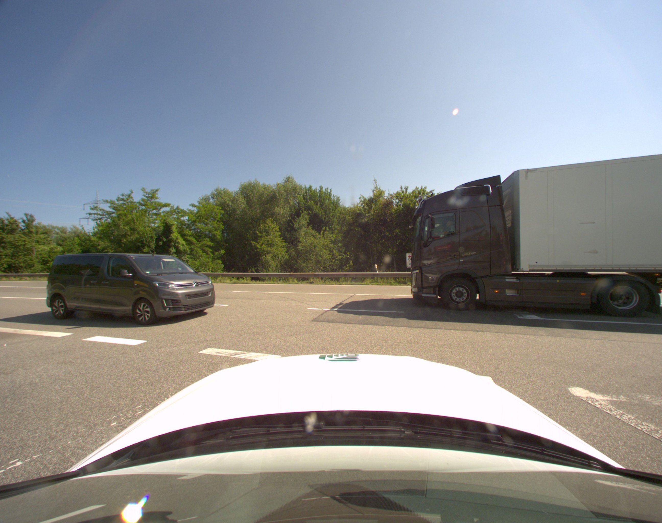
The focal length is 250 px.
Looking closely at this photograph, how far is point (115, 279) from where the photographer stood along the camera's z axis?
6.60 meters

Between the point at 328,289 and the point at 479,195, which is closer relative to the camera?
the point at 479,195

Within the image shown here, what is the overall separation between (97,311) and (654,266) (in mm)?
14540

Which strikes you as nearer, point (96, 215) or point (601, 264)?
point (601, 264)

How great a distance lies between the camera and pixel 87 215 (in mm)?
33813

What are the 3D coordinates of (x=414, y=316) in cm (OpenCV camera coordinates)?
(212, 149, 664)

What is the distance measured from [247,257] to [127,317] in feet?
102

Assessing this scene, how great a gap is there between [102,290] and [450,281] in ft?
32.2

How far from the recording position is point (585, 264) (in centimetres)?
651

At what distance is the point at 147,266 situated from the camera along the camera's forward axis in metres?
8.56

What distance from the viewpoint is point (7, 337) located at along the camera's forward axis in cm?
541

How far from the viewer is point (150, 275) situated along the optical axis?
23.1 feet

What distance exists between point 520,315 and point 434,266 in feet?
8.28

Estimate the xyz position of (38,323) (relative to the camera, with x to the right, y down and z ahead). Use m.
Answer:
(-8.24, 1.72, 6.87)

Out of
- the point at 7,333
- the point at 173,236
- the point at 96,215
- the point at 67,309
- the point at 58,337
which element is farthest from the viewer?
the point at 96,215

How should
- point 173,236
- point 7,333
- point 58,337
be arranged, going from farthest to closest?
point 173,236
point 7,333
point 58,337

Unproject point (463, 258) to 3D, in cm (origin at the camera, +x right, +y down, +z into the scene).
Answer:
(382, -5, 738)

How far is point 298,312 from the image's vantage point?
294 inches

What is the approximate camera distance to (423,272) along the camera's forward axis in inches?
305

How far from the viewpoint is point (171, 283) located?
7.08 metres

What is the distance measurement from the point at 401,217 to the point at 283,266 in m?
14.7

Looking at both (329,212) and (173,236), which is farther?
(329,212)

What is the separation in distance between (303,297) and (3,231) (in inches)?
1980
